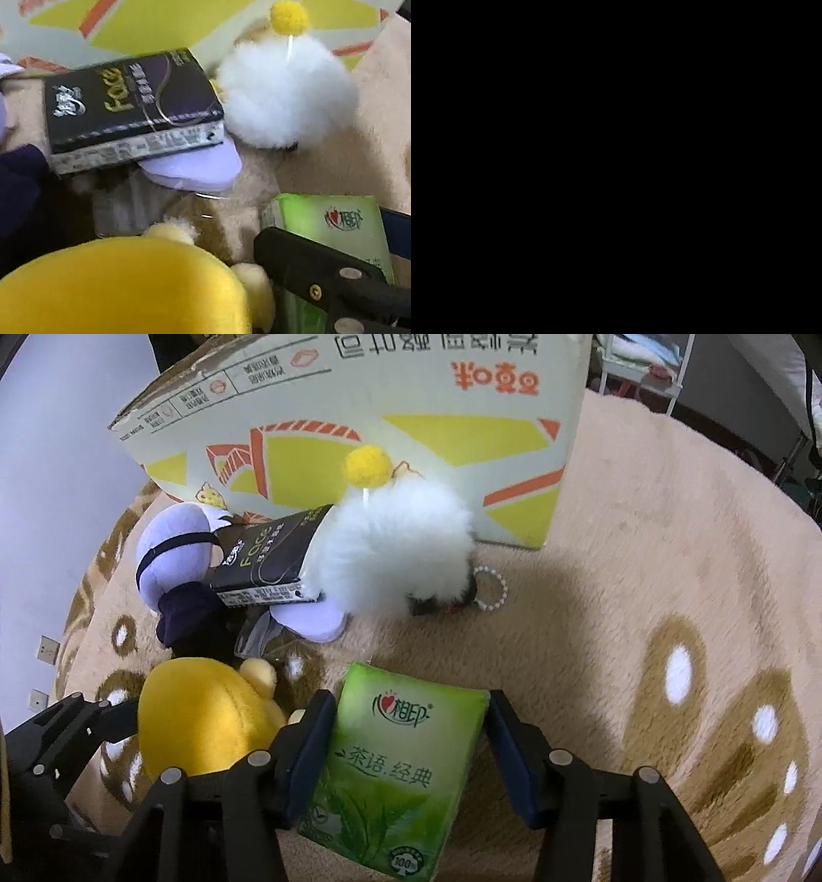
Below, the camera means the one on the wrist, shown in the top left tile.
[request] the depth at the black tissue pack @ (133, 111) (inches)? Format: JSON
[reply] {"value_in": 4.9}
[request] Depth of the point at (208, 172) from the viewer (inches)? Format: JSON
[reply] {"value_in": 5.4}
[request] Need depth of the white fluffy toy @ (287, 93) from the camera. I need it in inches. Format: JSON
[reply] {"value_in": 5.2}
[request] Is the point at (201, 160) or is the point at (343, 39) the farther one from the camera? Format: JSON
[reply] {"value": "point at (343, 39)"}
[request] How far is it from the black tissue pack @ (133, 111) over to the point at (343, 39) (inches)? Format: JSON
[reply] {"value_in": 4.5}
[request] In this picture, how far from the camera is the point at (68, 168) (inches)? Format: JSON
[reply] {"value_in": 4.9}
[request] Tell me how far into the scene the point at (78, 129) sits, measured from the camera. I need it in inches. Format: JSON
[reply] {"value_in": 4.7}
